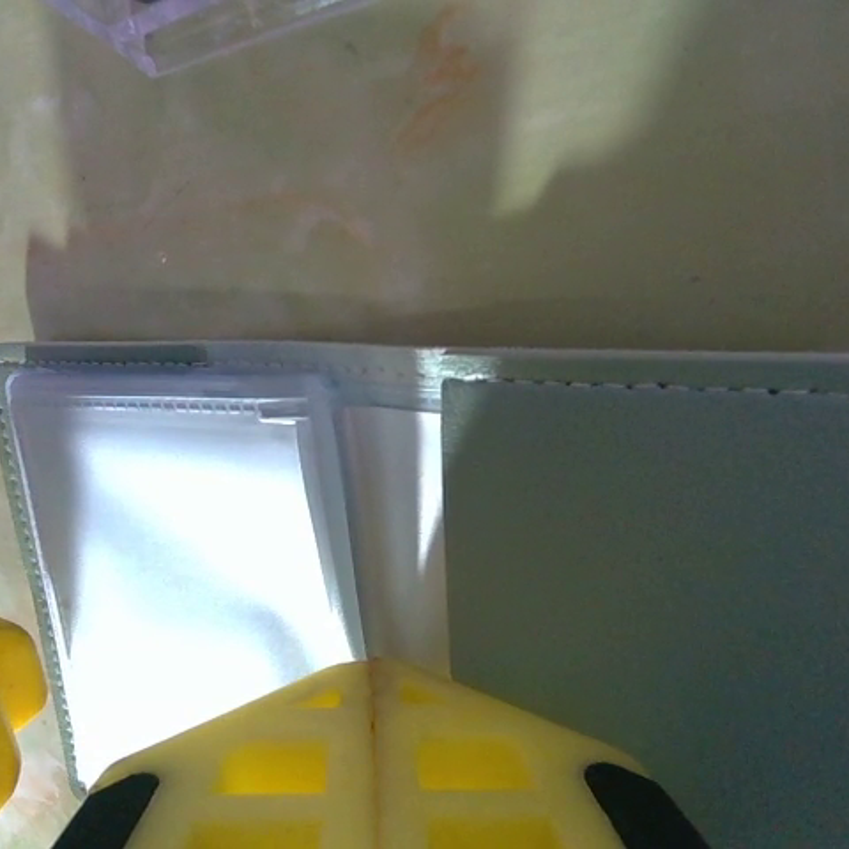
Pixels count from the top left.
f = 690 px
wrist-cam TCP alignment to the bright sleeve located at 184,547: Left 1 inch, then up 0 inches.
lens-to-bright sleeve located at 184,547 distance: 4 inches.
